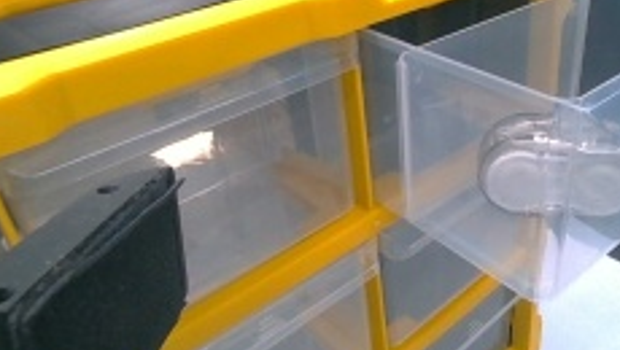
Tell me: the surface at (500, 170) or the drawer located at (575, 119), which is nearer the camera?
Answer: the drawer located at (575, 119)
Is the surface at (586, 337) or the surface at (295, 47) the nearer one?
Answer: the surface at (295, 47)
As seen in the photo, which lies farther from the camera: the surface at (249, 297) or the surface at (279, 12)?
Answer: the surface at (249, 297)
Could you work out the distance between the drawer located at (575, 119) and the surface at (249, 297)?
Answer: around 13.3 centimetres
